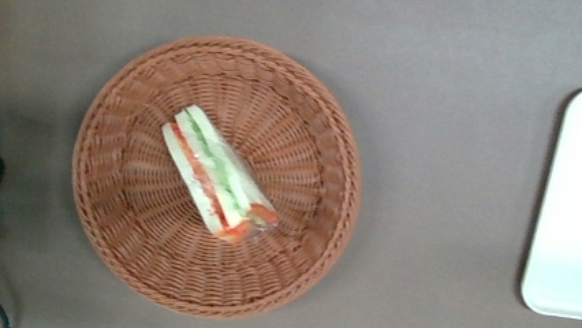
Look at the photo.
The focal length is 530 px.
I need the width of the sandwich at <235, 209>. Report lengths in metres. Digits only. 0.059
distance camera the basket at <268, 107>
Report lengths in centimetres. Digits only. 56.3
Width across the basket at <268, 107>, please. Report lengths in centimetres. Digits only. 29.2
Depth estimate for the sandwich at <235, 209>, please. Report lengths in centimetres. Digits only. 47.8
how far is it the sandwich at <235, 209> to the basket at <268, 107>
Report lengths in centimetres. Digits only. 13.6
